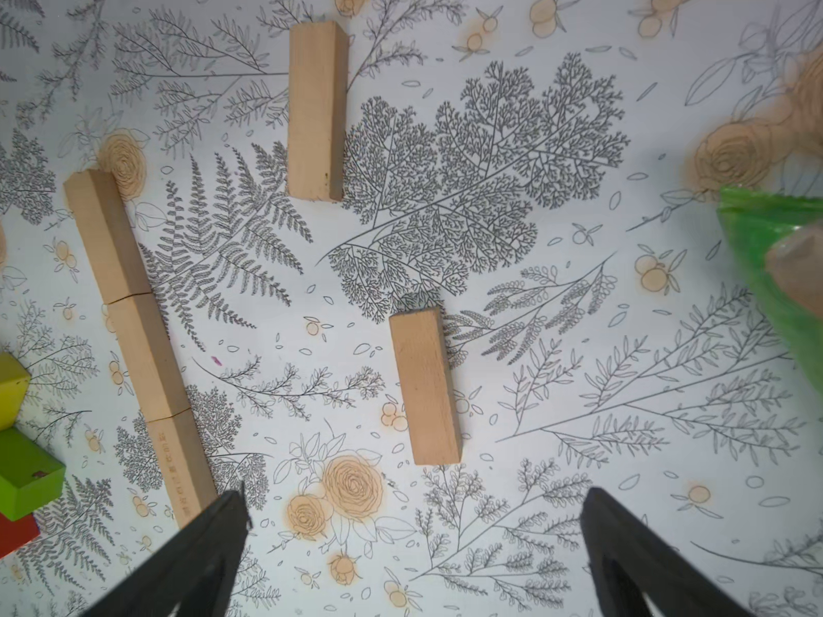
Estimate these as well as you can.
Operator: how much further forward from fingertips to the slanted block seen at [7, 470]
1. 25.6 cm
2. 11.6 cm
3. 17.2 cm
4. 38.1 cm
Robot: 2
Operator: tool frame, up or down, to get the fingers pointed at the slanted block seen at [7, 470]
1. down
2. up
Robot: 1
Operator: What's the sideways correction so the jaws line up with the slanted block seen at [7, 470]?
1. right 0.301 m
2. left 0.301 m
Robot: 2
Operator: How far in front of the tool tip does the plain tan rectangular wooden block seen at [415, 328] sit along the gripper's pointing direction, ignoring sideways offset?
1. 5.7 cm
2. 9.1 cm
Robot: 2
